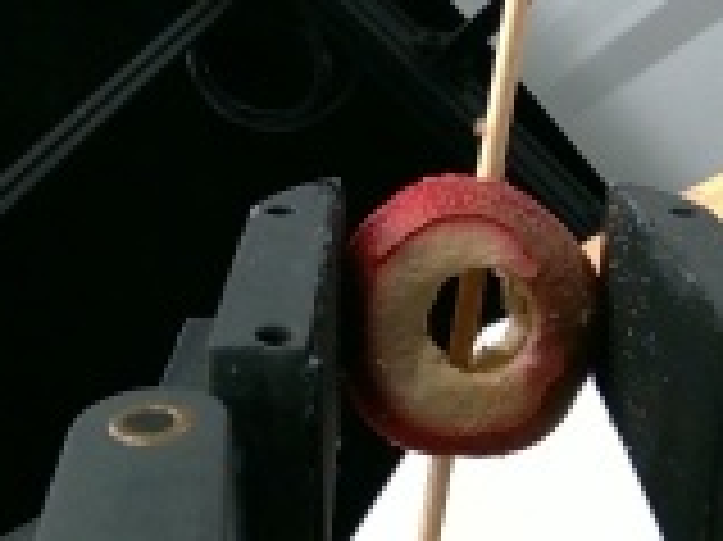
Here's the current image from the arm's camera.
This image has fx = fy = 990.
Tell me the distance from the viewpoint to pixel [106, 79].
155.8 cm
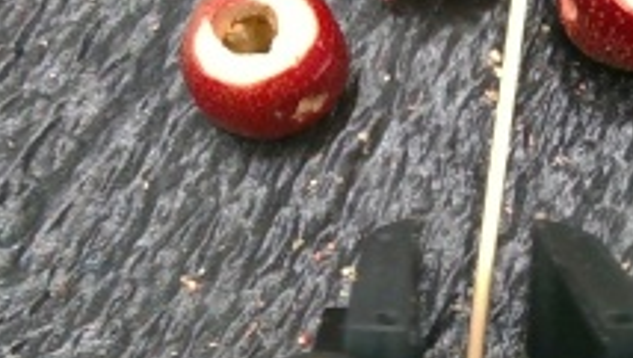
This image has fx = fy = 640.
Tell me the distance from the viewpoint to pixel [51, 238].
12.0 cm
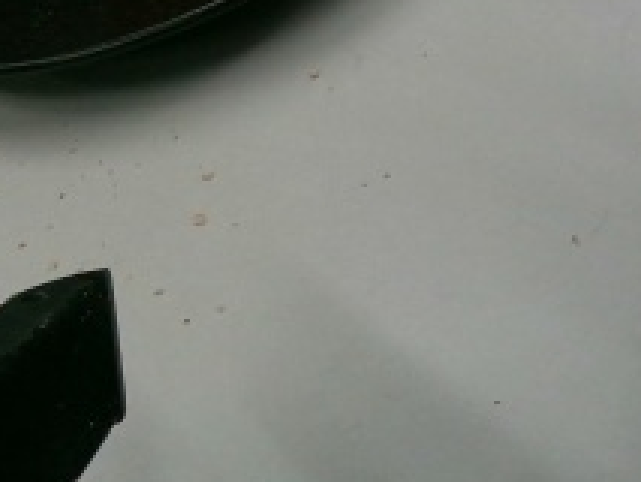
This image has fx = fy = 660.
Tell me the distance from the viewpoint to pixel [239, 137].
16.7 cm
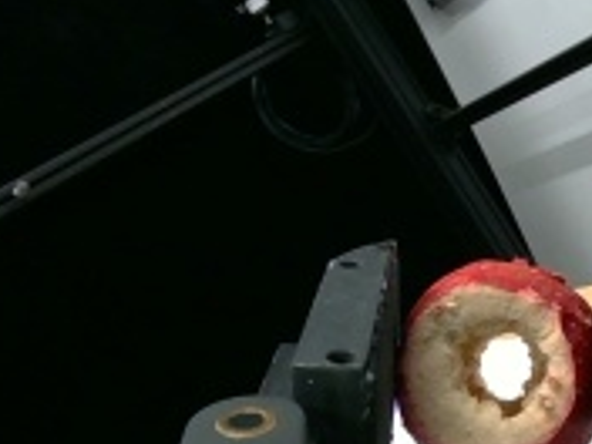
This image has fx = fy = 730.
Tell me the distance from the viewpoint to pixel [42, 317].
138.1 cm
